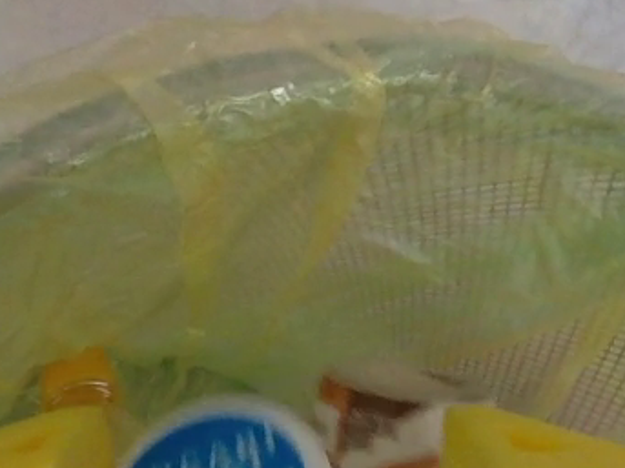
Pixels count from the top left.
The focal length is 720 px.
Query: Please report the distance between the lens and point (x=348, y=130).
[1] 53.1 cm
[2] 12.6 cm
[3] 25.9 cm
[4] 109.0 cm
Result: 2
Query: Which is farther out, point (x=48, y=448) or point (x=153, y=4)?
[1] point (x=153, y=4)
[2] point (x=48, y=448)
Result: 1
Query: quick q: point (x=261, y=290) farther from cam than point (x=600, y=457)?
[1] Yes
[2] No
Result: 1
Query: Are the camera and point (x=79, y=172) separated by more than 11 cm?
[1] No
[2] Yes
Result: 1
